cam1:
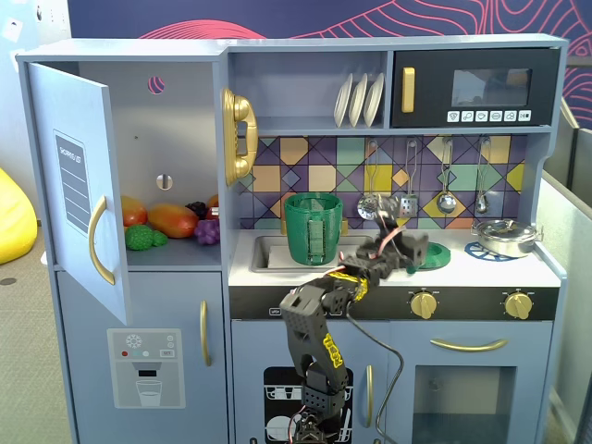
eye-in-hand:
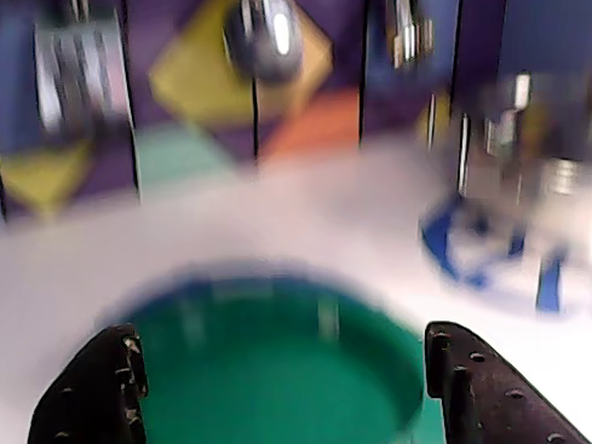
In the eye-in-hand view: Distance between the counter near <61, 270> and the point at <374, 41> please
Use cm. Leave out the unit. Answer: 17.9
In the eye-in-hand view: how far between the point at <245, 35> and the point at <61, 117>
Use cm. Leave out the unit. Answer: 8.2
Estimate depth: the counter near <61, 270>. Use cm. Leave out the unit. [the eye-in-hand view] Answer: 30.4
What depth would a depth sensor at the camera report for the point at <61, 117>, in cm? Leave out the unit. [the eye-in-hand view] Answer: 31.0
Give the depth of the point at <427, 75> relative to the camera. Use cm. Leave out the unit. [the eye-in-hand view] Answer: 39.9
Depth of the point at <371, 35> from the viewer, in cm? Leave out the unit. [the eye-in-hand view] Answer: 37.2
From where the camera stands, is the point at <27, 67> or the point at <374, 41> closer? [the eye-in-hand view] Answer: point at <27, 67>
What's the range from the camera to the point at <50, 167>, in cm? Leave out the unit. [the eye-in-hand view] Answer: 32.8
